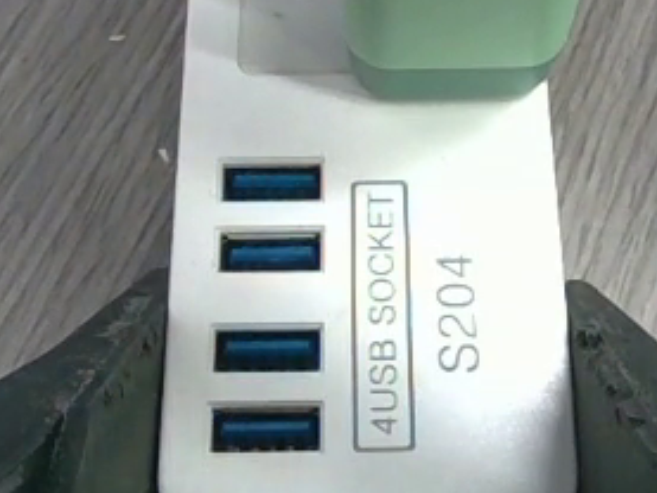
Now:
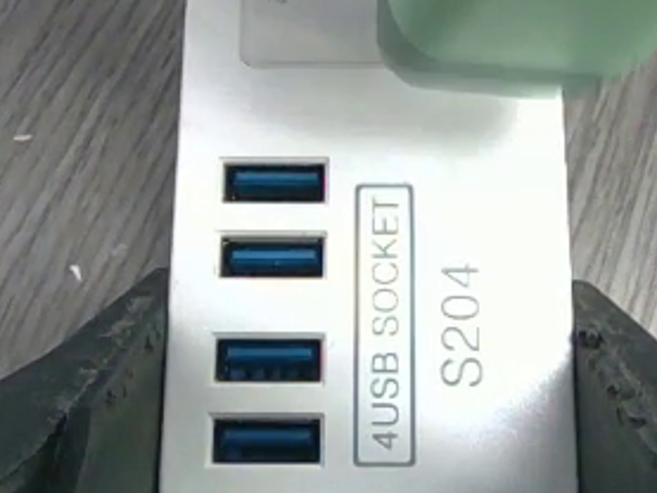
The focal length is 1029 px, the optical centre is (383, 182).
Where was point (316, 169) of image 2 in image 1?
moved
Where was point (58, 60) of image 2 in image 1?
out of view
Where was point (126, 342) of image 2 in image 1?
on the gripper
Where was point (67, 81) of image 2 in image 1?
out of view
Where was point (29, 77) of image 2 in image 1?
out of view
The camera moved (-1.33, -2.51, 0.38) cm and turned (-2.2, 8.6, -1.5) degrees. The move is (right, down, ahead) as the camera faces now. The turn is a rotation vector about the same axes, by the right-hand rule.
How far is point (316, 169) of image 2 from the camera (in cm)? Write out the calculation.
Same point in image 1: it moved, so can't triangulate
Depth by eye ≈ 12.9 cm
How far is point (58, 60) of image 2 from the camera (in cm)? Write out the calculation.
Same point in image 1: out of view, so can't triangulate
Depth by eye ≈ 16.4 cm
